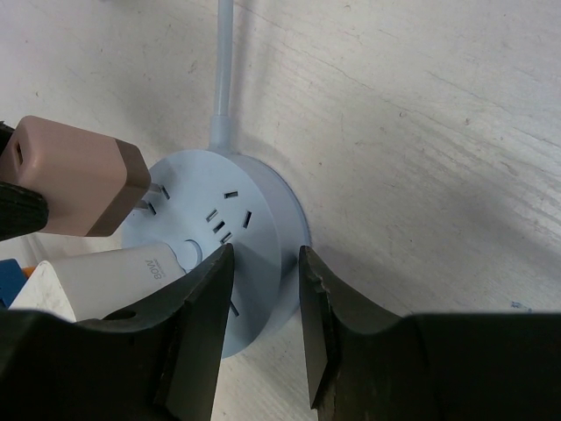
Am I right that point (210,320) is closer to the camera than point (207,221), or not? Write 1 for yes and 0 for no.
1
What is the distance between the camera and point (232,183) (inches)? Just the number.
5.9
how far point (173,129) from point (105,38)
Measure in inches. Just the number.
3.7
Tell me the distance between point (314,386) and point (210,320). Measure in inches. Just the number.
1.3
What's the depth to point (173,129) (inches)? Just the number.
8.1
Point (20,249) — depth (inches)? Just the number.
11.8
